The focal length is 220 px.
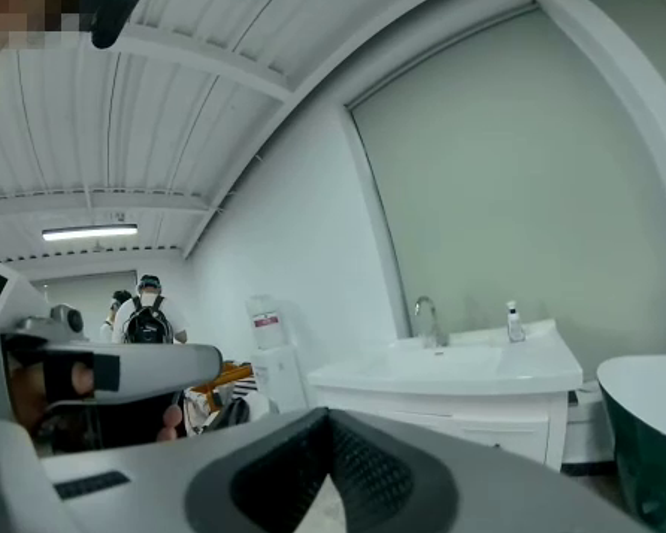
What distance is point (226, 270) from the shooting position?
2681 millimetres

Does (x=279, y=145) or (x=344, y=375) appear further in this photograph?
(x=279, y=145)

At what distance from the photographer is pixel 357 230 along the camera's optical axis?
1.361 m

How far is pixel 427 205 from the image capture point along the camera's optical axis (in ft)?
3.975

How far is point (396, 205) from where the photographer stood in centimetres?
134.5

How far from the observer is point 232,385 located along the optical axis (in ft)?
6.053

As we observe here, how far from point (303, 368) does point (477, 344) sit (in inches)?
52.30

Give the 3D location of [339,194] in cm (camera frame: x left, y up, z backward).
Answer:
(-4.2, 46.6, -145.6)

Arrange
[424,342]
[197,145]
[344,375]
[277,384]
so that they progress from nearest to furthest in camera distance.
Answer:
[344,375]
[424,342]
[277,384]
[197,145]

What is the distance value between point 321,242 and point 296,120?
1.116 metres

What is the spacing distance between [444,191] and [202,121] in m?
1.974

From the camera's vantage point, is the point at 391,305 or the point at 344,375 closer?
the point at 344,375

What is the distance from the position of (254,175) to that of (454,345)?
2.278m

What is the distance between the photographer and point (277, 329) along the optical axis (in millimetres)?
1746

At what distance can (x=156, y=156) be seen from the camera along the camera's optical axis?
5.908 feet

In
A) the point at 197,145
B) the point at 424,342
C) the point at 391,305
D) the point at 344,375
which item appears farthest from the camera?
the point at 197,145

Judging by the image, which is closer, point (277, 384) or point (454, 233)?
point (454, 233)

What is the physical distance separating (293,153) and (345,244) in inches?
37.74

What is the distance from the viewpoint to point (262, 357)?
5.248 ft

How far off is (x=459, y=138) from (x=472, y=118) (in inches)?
5.40

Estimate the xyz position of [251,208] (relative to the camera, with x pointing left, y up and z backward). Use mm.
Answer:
(818, 601, -2230)

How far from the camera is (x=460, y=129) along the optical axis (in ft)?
3.529

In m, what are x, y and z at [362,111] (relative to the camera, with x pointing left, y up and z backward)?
(-0.202, 1.144, -1.523)
